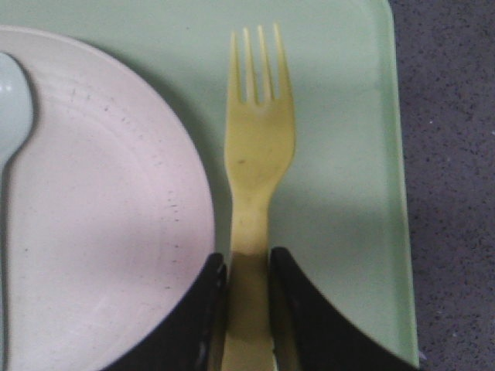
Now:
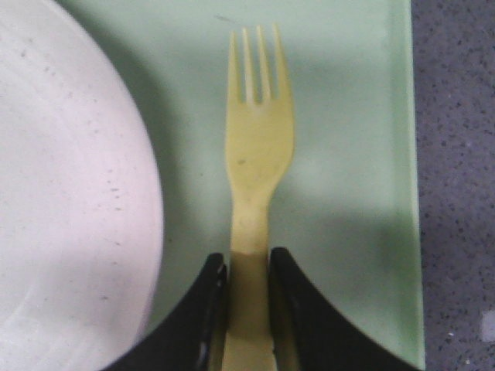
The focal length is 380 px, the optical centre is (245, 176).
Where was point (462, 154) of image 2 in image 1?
[443, 167]
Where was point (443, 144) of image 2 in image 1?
[427, 160]
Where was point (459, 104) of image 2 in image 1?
[438, 127]
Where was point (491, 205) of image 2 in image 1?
[468, 207]
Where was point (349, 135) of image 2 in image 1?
[351, 156]
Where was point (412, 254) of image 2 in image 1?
[404, 248]
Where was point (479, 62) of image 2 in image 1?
[455, 92]
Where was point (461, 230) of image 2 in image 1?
[444, 228]
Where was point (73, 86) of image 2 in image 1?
[142, 128]
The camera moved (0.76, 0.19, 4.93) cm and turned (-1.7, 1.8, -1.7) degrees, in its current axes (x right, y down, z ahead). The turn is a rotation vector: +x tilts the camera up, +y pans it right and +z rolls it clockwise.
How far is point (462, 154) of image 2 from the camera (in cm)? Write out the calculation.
In image 1: (443, 167)
Lens distortion: small
With the camera's turn undone = (443, 167) rotated by (1.7, -1.8, 1.7) degrees = (429, 162)
Parallax in x = 429 - 462 = -33 px
Pixels from centre = 429 - 245 = 184 px
Depth = (focal length · move right - pixels from centre · move ahead) / parallax = (380 · 0.76 - 184 · 4.93) / (-33) = (288.8 - 907.12) / (-33) = -618.32 / (-33) = 18.7 cm
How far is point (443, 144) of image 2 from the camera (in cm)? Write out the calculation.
In image 1: (427, 160)
Lens distortion: small
With the camera's turn undone = (427, 160) rotated by (1.7, -1.8, 1.7) degrees = (413, 154)
Parallax in x = 413 - 443 = -30 px
Pixels from centre = 413 - 245 = 168 px
Depth = (focal length · move right - pixels from centre · move ahead) / parallax = (380 · 0.76 - 168 · 4.93) / (-30) = (288.8 - 828.24) / (-30) = -539.44 / (-30) = 18.0 cm
